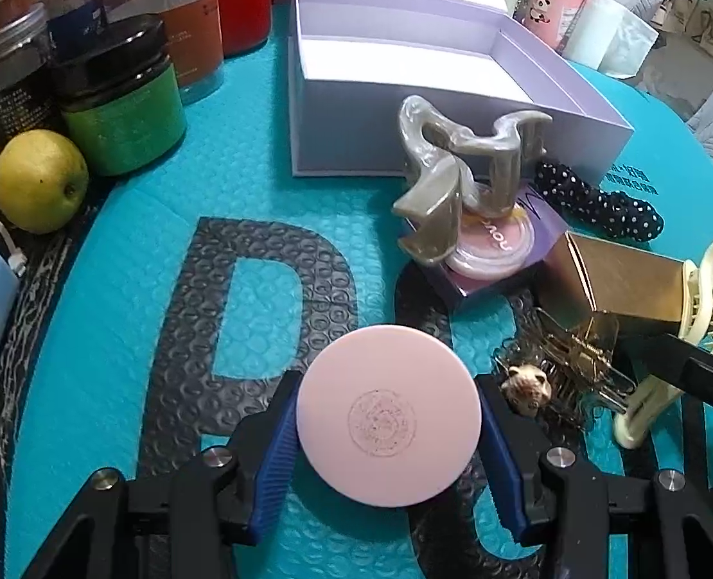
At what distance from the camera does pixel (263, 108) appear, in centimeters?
24.1 cm.

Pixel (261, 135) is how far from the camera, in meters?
0.223 m.

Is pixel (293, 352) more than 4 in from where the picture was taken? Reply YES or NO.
YES.

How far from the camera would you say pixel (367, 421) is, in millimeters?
97 mm.

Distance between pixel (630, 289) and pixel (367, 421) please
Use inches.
5.1 in.

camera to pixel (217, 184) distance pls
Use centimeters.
19.5 cm.

